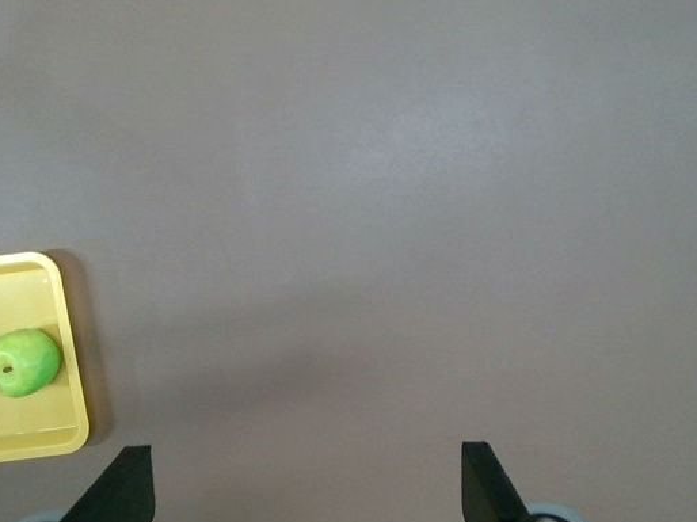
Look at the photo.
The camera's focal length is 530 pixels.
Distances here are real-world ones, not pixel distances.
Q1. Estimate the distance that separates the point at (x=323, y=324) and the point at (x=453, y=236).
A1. 19.9cm

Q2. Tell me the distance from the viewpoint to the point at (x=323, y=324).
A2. 67.2cm

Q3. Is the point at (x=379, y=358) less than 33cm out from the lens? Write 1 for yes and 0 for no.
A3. 0

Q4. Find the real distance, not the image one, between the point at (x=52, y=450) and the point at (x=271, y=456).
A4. 28.1cm

